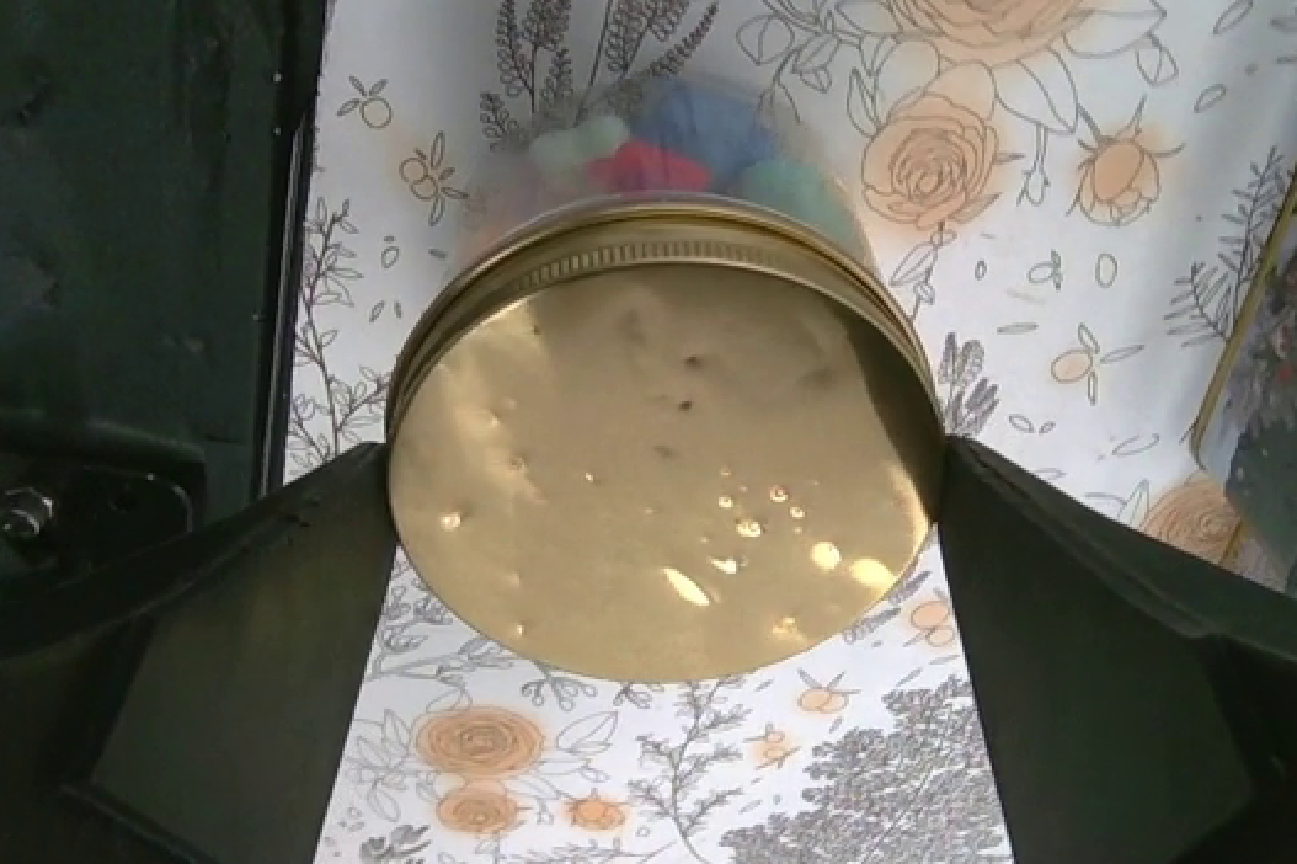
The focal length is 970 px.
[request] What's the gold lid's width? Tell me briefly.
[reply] The gold lid: about 0.077 metres.
